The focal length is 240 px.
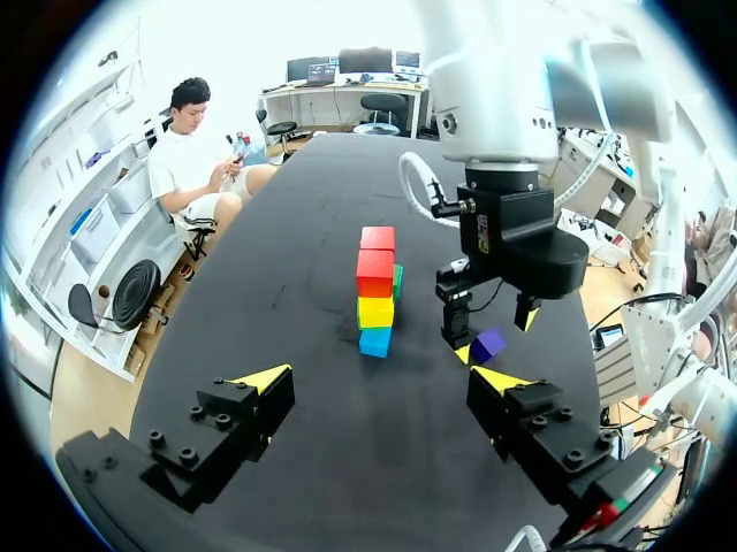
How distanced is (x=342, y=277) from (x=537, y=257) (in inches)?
10.31

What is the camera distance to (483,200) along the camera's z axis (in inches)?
6.19

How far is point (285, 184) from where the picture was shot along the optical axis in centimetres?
49.5

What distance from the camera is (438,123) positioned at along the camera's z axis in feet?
0.496

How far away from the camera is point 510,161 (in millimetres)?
129

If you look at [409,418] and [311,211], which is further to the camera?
[311,211]

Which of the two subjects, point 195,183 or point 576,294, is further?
point 195,183

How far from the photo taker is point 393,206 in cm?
44.8

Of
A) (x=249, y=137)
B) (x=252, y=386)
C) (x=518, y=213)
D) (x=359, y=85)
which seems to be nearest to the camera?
(x=252, y=386)

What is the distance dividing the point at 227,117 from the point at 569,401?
2.583 m

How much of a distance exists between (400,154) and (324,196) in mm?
278

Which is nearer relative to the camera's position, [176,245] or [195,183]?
[195,183]

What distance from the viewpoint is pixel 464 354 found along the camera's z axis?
238 mm

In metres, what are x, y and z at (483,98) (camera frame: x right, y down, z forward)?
(0.064, -0.114, 0.109)

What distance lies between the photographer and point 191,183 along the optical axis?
0.890 metres

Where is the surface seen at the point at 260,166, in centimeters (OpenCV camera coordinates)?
(-57.7, -56.0, 97.9)

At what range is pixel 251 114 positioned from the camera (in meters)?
1.665

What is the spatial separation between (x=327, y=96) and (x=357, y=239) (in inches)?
121.16

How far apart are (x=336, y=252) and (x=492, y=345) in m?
0.259

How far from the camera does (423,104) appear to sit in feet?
6.739

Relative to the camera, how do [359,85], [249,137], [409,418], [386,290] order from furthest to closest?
[359,85]
[249,137]
[409,418]
[386,290]

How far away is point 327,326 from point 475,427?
21.7 cm

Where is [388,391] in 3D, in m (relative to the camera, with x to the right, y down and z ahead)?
(0.010, 0.123, 0.251)
